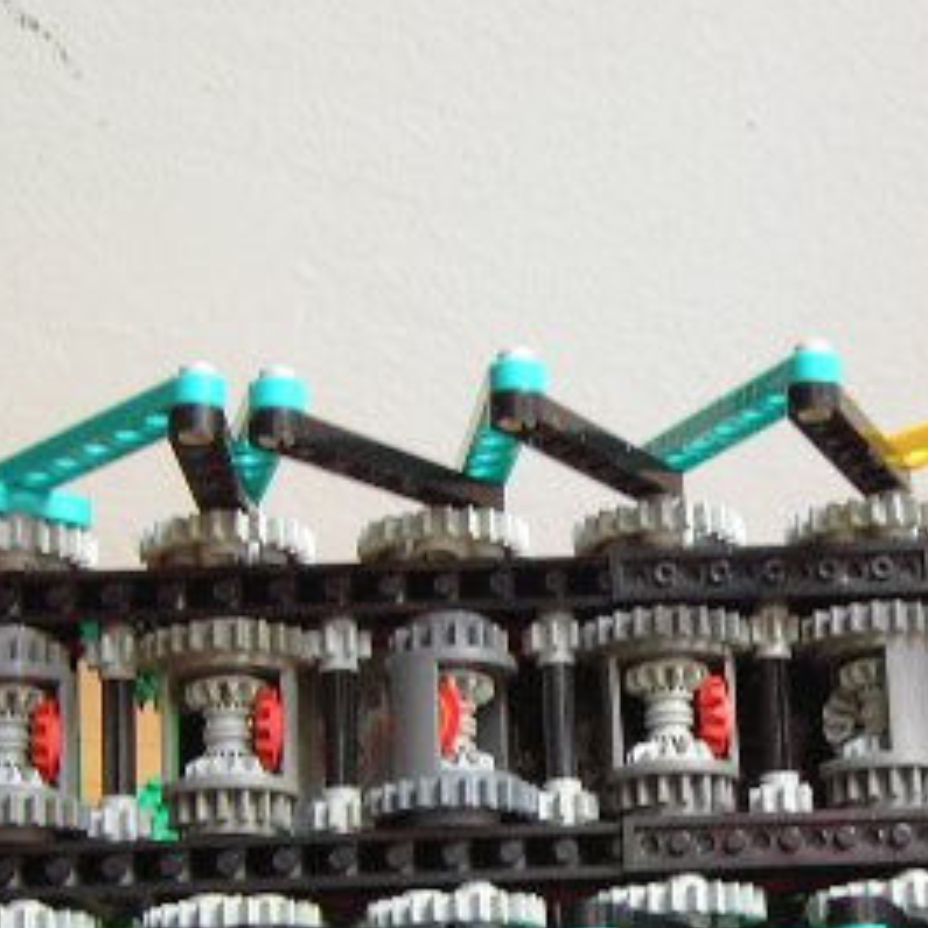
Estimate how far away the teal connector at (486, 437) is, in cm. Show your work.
Edge pixels: (527, 350), (485, 483)
True size ≈ 2.0 cm
Size in the image = √((527 - 485)² + (483 - 350)²) = 139 px
Focal length ≈ 2260 px
Depth = focal length · true size / size in the image = 2260 · 2.0 / 139 = 32.5 cm
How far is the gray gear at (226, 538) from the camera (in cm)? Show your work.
Edge pixels: (141, 542), (310, 538)
True size ≈ 2.5 cm
Size in the image = √((310 - 141)² + (542 - 538)²) = 169 px
Depth = focal length · true size / size in the image = 2260 · 2.5 / 169 = 33.4 cm
